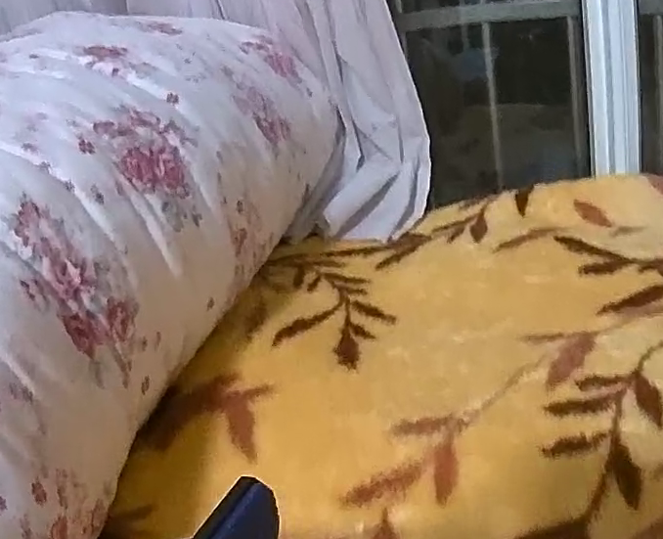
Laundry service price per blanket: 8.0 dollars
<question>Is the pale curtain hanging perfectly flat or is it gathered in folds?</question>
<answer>The curtain is gathered in loose folds.</answer>
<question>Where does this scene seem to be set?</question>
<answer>Indoors, beside a window</answer>
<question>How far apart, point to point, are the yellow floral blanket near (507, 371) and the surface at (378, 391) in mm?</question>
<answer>88</answer>
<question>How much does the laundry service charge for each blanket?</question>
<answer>8.0 dollars</answer>
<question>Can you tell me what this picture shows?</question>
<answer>It shows a puffy white bedcover with pink flowers next to a yellow blanket with brown leaves, with a pale curtain and a window behind them and a dark blue tip poking in at the bottom.</answer>
